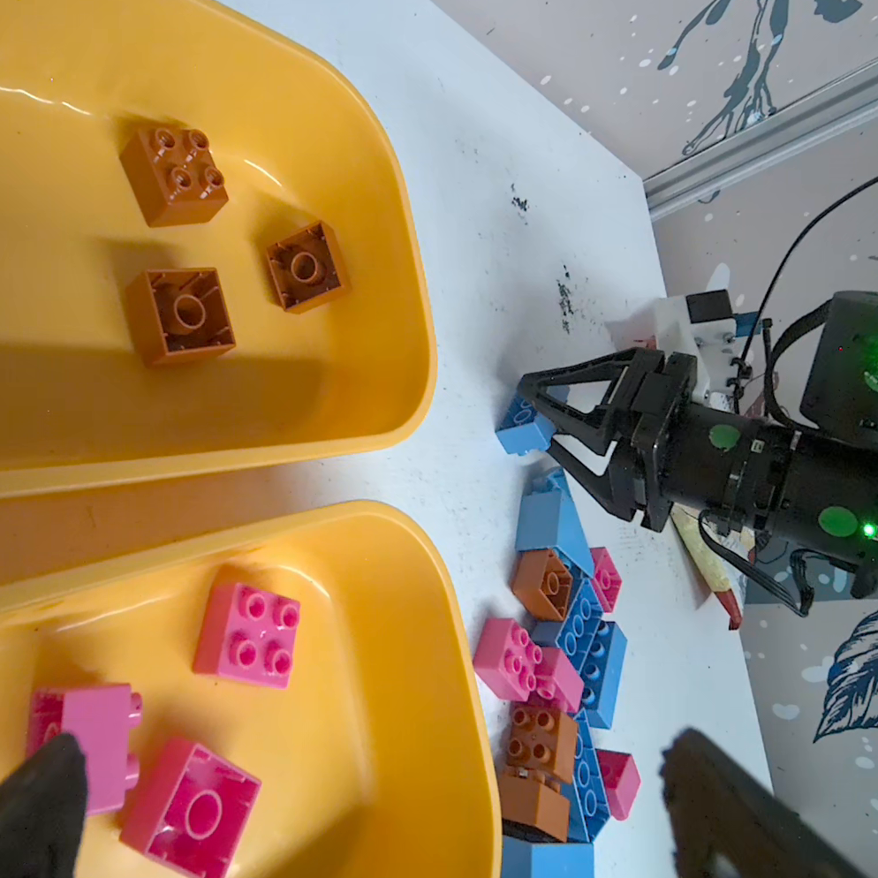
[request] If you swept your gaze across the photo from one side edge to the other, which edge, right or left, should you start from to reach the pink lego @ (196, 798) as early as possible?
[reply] Left
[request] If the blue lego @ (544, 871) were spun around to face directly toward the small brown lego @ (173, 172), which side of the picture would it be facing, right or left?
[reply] Left
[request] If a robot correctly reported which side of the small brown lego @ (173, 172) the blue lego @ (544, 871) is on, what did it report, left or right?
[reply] Right
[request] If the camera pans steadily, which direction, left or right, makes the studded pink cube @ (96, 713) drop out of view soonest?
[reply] Right
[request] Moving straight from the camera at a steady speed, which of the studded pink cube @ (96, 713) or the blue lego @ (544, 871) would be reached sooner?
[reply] The studded pink cube
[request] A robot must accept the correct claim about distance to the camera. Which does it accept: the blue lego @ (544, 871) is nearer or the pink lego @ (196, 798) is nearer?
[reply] The pink lego is nearer
